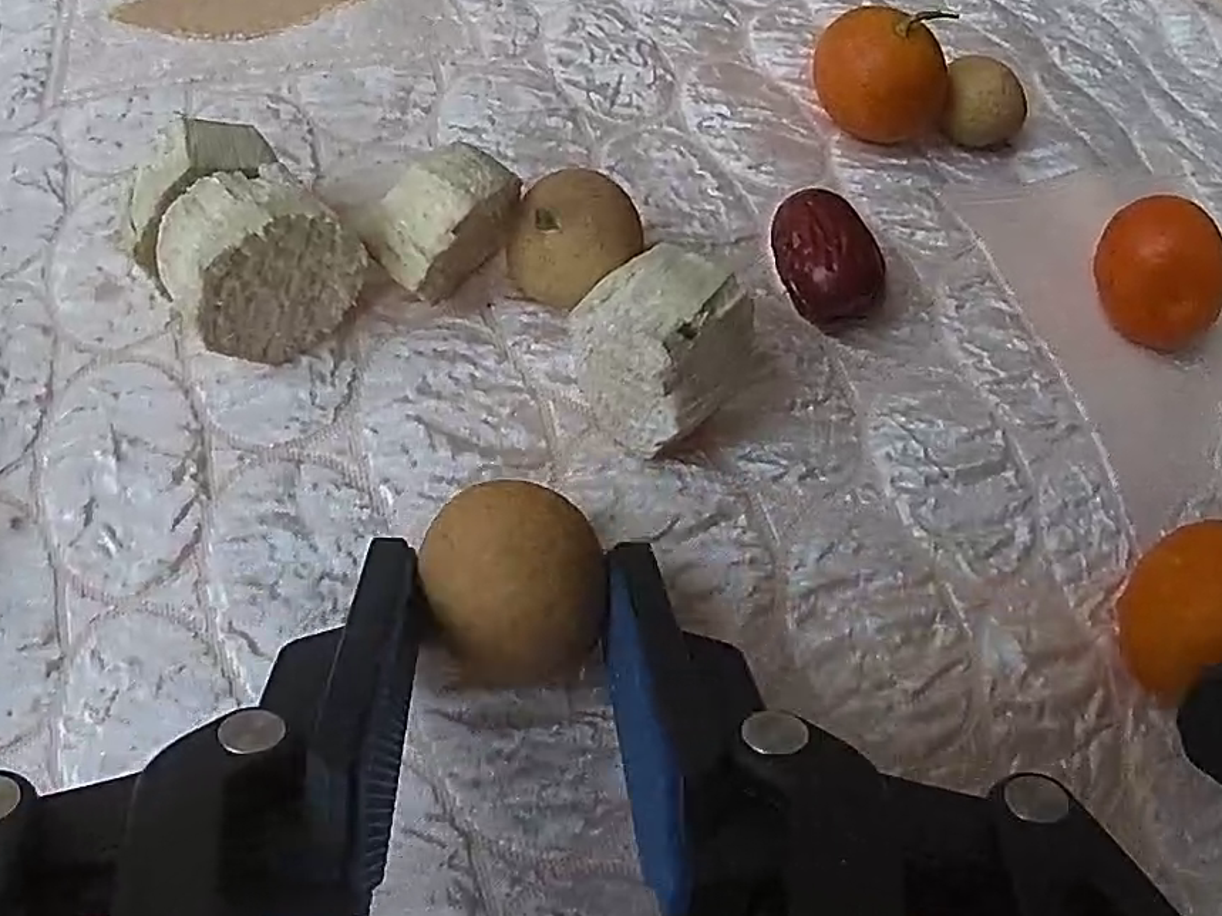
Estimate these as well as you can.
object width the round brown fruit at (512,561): 0.9 inches.
